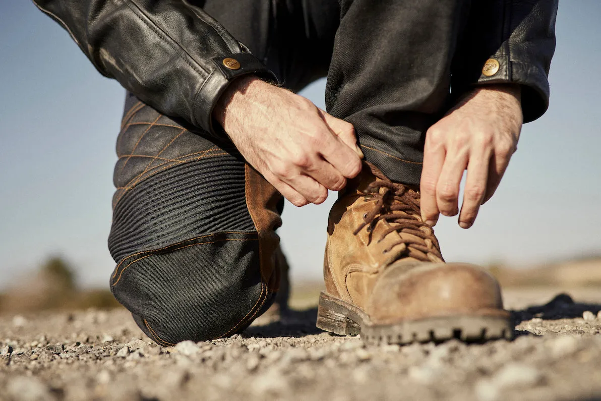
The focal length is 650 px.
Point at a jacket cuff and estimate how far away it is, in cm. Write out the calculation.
Location: (517, 76)
Endpoints: (456, 77), (548, 94)
Span in the image = √((548 - 456)² + (94 - 77)²) = 94 px
Real span ≈ 10.3 cm
Depth = focal length · real span / span in the image = 650 · 10.3 / 94 = 71.2 cm
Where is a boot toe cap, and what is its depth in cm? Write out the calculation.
Location: (433, 293)
Endpoints: (369, 297), (499, 289)
Span in the image = √((499 - 369)² + (297 - 289)²) = 130 px
Real span ≈ 11.5 cm
Depth = focal length · real span / span in the image = 650 · 11.5 / 130 = 57.5 cm
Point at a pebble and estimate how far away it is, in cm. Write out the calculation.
Location: (516, 376)
Endpoints: (493, 378), (540, 375)
Span in the image = √((540 - 493)² + (378 - 375)²) = 47 px
Real span ≈ 3.2 cm
Depth = focal length · real span / span in the image = 650 · 3.2 / 47 = 44.3 cm
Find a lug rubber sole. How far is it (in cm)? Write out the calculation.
Location: (410, 330)
Endpoints: (318, 319), (513, 334)
Span in the image = √((513 - 318)² + (334 - 319)²) = 196 px
Real span ≈ 17.1 cm
Depth = focal length · real span / span in the image = 650 · 17.1 / 196 = 56.7 cm
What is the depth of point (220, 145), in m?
0.818
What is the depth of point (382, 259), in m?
0.664
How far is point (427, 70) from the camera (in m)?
0.680
